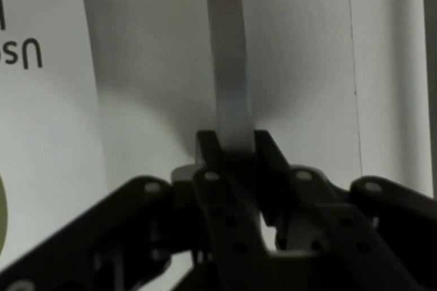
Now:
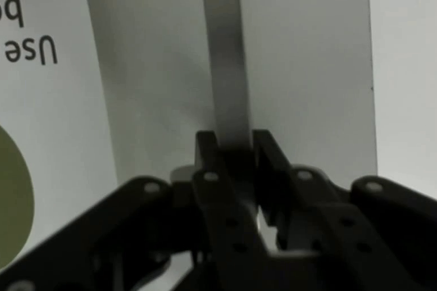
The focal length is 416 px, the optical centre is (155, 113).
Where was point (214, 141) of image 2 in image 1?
on the gripper
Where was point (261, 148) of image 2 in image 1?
on the gripper
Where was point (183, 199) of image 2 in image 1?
on the gripper
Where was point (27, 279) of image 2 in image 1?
on the gripper
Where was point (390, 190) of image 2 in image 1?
on the gripper
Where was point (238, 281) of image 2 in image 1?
on the gripper
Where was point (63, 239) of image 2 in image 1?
on the gripper
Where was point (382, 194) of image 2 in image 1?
on the gripper
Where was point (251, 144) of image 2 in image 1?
on the gripper
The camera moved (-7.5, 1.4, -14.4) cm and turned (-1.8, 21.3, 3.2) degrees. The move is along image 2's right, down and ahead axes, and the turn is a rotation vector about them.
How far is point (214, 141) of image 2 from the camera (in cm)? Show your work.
Match in image 1: it moves with the camera, so can't triangulate
Estimated depth ≈ 15.6 cm
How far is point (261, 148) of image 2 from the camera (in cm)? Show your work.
Match in image 1: it moves with the camera, so can't triangulate
Estimated depth ≈ 15.0 cm
